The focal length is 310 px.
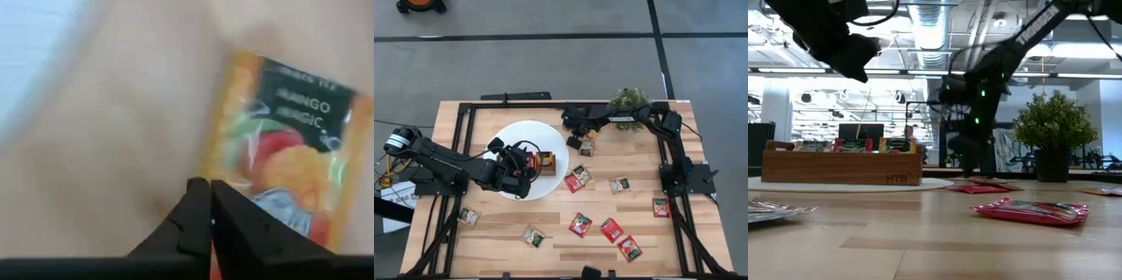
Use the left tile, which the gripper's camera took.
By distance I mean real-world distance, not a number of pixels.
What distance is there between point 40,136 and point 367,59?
0.448 ft

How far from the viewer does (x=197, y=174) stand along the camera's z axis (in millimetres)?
120

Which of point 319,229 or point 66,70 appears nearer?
point 66,70

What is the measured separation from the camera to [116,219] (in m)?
0.113

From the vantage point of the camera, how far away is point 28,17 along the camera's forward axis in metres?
0.104

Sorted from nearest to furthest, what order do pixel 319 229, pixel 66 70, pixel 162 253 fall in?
pixel 162 253 → pixel 66 70 → pixel 319 229

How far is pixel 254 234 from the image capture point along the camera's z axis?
0.067 metres

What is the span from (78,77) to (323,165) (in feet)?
0.337

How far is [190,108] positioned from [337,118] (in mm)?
62

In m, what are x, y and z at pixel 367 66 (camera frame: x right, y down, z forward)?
(0.078, -0.032, 0.134)

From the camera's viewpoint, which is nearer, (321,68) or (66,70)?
(66,70)

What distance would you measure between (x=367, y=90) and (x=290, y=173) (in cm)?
5.1

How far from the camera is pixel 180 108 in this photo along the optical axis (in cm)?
11.7

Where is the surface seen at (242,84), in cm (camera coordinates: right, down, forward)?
(2.2, -2.2, 12.1)

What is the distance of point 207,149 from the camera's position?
0.120 metres

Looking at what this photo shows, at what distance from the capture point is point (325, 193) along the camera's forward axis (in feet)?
0.426

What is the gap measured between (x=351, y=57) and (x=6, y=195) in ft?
0.480

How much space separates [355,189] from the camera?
5.29 inches

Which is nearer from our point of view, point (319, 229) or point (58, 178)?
point (58, 178)

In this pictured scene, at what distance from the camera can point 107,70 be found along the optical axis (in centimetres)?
11.1

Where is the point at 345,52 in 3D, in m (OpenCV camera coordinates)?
(0.067, -0.038, 0.132)

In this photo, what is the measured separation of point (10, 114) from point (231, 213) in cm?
8.1

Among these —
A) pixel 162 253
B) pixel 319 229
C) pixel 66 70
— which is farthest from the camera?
pixel 319 229
